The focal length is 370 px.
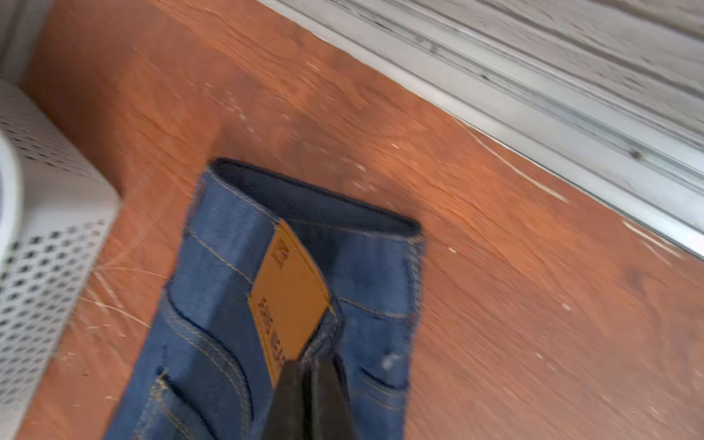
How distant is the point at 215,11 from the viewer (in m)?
0.258

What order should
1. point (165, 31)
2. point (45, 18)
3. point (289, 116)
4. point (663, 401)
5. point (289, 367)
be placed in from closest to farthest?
point (289, 367)
point (663, 401)
point (289, 116)
point (165, 31)
point (45, 18)

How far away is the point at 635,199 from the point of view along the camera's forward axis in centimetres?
23.3

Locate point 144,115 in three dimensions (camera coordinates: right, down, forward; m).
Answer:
(-0.175, -0.082, 0.284)

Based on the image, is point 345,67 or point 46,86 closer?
point 345,67

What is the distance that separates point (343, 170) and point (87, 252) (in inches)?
8.64

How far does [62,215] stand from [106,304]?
104 mm

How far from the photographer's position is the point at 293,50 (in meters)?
0.239

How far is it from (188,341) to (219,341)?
0.027 meters

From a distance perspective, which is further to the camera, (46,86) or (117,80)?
(46,86)

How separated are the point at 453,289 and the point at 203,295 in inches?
6.46

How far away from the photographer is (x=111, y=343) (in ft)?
0.996

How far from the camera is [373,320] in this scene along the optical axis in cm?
22.4

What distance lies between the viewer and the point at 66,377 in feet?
1.062

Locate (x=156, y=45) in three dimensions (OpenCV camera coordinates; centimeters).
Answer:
(-16.4, -13.6, 27.8)

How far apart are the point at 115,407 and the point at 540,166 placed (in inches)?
13.93

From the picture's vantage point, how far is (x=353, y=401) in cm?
22.5

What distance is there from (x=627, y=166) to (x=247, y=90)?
0.242 meters

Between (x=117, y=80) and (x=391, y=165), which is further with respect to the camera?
(x=117, y=80)

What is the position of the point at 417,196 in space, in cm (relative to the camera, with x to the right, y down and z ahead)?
(3.6, -1.4, 22.0)

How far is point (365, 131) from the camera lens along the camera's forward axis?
22.7 centimetres

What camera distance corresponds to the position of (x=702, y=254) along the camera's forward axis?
0.186 meters

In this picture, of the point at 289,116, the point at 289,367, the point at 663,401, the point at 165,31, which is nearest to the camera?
the point at 289,367
